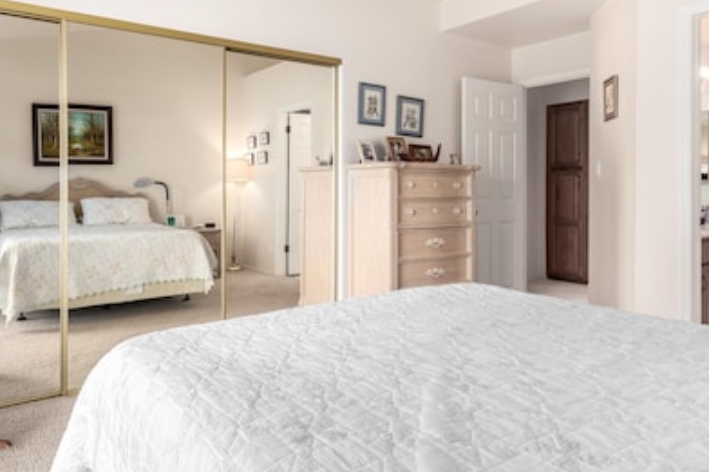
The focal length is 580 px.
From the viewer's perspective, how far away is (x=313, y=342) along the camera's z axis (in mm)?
1537

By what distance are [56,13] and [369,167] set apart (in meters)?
2.09

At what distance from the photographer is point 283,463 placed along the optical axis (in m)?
0.91

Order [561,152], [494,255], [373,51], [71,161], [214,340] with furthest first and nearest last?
1. [561,152]
2. [494,255]
3. [373,51]
4. [71,161]
5. [214,340]

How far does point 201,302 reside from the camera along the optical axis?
3550 millimetres

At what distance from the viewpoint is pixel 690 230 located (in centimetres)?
332

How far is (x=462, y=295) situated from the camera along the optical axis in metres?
2.15

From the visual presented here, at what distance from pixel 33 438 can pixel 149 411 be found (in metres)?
1.74

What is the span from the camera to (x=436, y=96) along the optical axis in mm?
4661

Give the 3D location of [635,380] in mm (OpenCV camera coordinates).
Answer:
(596, 303, 1278)

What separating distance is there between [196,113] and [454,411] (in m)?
2.76

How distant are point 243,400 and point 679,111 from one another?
316 cm

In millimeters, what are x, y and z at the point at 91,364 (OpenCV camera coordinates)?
(-1424, 688, 3138)

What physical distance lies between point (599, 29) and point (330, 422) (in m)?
4.02

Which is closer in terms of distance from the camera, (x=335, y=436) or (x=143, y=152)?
(x=335, y=436)

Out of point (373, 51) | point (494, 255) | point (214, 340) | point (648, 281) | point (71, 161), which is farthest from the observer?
point (494, 255)

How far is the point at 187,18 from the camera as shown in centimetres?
333

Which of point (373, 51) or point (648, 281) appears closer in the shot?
point (648, 281)

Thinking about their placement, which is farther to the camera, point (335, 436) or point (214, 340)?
point (214, 340)

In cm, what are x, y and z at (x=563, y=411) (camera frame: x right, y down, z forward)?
(38, 32, 111)

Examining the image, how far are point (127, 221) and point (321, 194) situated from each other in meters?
1.37

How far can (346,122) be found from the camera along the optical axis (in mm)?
4143

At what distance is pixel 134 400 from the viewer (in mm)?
1257
